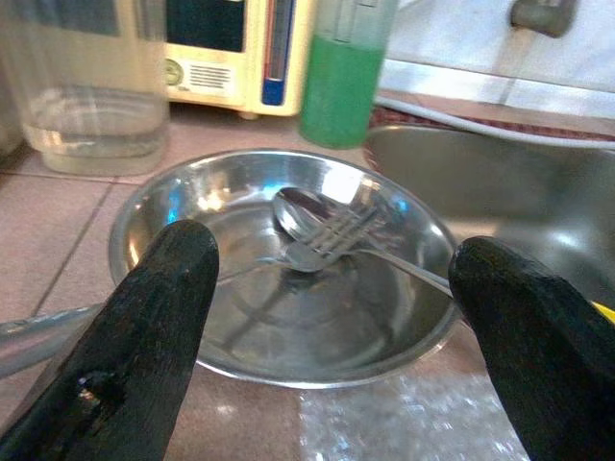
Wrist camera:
Operator: How much larger is the depth of the point at x=14, y=388 than that of the point at x=95, y=337?
Robot: 0.08 meters
Operator: What is the depth value of the point at x=279, y=382?
Robot: 0.12 meters
Operator: Order the point at x=169, y=298 and the point at x=340, y=358 by distance to the camera: which is closest?
Robot: The point at x=169, y=298
